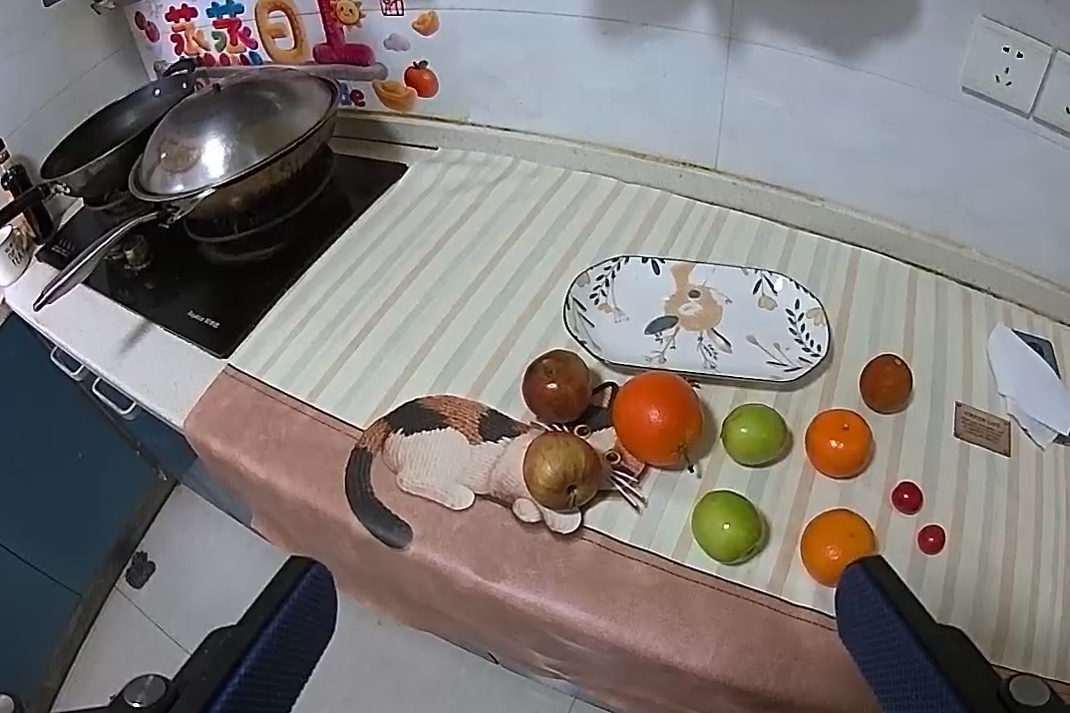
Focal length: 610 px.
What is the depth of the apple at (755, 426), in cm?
52.3
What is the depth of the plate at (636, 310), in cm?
63.3
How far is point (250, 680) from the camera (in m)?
0.08
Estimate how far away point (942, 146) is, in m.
0.57
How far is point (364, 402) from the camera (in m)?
0.59
